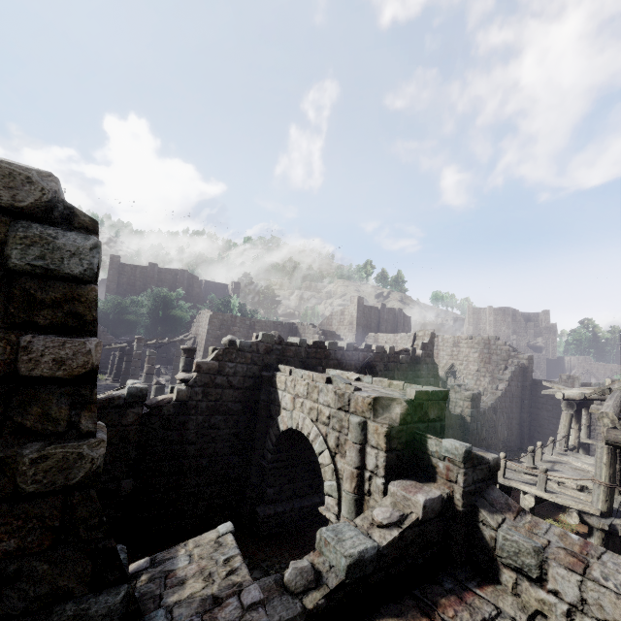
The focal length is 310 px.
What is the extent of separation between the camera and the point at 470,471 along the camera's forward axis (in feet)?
19.1

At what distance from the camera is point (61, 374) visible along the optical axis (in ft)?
9.08

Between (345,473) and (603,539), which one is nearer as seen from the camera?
(345,473)

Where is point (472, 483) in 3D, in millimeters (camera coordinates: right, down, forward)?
(3049, 3268, 5859)

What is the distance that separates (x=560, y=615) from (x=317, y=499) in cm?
709

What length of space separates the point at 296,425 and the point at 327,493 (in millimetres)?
1937

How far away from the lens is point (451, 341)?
31.0 meters

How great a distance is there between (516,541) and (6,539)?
669 centimetres

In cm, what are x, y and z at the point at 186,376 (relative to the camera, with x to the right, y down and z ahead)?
(-376, 202, 944)

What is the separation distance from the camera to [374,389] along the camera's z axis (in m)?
7.83

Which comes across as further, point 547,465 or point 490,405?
point 490,405

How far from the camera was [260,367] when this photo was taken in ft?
35.2

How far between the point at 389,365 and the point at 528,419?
18.4 meters

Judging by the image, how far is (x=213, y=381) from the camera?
9703 mm

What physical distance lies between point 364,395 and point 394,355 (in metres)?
8.94

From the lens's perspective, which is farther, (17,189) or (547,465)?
(547,465)

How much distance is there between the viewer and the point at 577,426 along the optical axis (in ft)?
51.8

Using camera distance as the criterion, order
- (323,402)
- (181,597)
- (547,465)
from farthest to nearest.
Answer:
(547,465) → (323,402) → (181,597)

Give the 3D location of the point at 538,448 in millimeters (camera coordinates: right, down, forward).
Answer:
(9011, 5476, 12297)

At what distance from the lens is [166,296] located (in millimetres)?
40438

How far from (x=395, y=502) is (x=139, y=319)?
3939 cm

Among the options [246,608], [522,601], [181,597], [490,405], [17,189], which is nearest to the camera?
[17,189]

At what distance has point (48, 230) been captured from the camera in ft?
9.02
